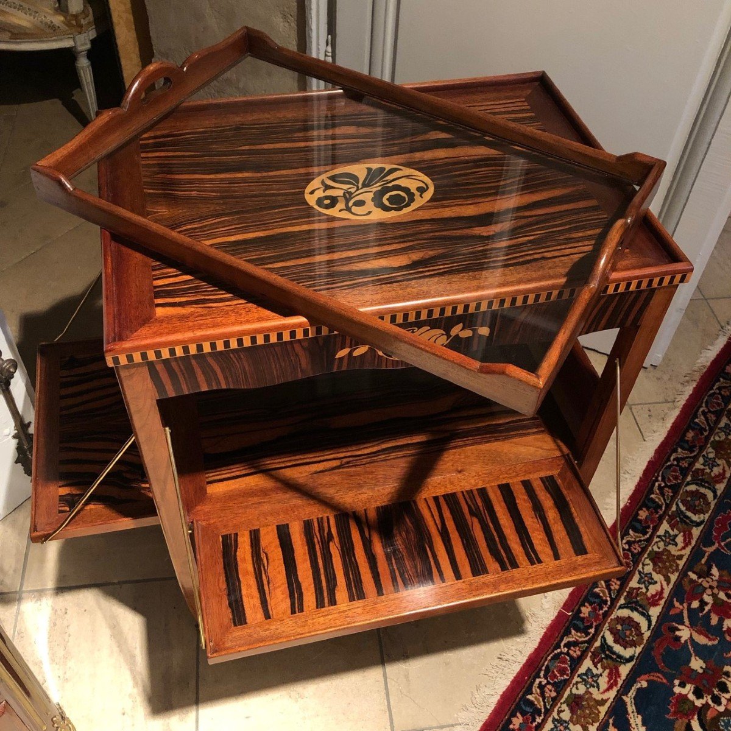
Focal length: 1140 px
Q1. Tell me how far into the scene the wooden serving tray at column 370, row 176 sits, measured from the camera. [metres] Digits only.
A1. 1.26

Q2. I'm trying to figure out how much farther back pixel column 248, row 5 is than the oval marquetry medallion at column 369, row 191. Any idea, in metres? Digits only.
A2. 0.56

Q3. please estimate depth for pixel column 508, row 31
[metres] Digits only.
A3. 1.61

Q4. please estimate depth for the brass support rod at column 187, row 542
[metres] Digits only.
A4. 1.30

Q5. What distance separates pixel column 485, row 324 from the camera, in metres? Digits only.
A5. 1.14

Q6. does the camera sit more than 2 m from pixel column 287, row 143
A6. No

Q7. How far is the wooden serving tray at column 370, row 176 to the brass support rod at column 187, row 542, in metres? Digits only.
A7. 0.46

